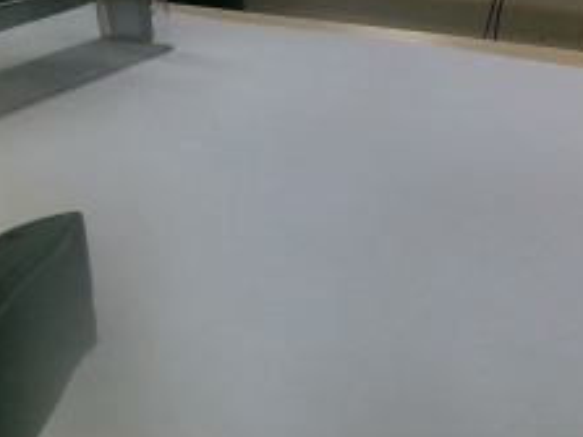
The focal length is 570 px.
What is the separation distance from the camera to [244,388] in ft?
0.63

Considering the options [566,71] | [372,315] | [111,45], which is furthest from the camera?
[111,45]

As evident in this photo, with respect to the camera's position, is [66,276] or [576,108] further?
[576,108]

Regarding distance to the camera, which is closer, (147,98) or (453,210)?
(453,210)

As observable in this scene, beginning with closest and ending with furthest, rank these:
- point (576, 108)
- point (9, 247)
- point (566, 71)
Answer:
point (9, 247)
point (576, 108)
point (566, 71)

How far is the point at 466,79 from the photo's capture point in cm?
40.4

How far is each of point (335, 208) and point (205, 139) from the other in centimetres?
11.4

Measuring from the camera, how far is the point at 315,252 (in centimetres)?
25.1

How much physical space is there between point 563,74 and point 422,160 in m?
0.17

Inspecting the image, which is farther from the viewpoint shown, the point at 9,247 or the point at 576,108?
the point at 576,108

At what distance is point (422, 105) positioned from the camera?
37.2 centimetres

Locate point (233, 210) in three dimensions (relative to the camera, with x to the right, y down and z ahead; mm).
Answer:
(-28, -4, 284)

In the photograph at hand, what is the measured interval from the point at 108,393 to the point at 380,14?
1622 millimetres

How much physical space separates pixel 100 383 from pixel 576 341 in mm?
165

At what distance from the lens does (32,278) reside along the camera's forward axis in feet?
0.24

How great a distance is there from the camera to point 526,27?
57.22 inches

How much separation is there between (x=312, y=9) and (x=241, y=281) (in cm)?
165.7

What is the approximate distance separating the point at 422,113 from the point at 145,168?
0.18 metres

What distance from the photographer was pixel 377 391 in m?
0.19

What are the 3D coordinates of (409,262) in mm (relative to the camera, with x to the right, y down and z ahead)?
(50, 19, 239)

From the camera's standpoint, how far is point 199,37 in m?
0.54

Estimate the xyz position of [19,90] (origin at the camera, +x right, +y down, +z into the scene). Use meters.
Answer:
(-0.193, -0.092, 0.408)

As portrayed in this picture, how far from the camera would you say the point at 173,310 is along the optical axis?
8.97 inches
